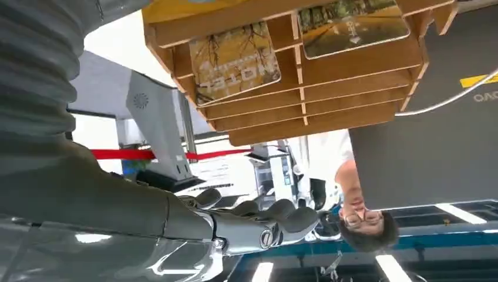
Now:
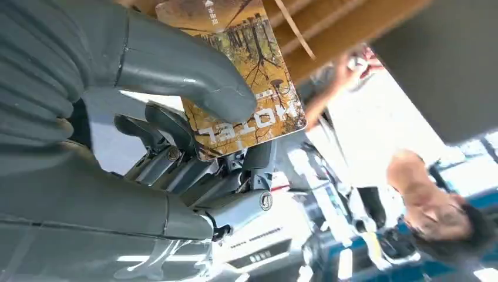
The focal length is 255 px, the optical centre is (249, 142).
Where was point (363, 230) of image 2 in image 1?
[303, 206]
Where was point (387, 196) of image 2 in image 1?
[332, 185]
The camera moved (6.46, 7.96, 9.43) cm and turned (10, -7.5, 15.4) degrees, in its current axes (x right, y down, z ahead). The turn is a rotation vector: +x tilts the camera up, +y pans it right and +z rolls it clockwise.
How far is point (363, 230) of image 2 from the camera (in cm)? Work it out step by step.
Match in image 1: (303, 206)
Lens distortion: small
Without the rotation = (303, 206) rotated by (-10, 7.5, -15.4) degrees = (366, 236)
Disparity in y = 236 - 230 = 6 px, too small to triangulate
Estimated depth ≈ 165.8 cm
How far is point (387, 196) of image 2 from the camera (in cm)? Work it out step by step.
Match in image 1: (332, 185)
Lens distortion: small
Without the rotation = (332, 185) rotated by (-10, 7.5, -15.4) degrees = (390, 205)
Disparity in y = 205 - 196 = 9 px, too small to triangulate
Estimated depth ≈ 172.9 cm
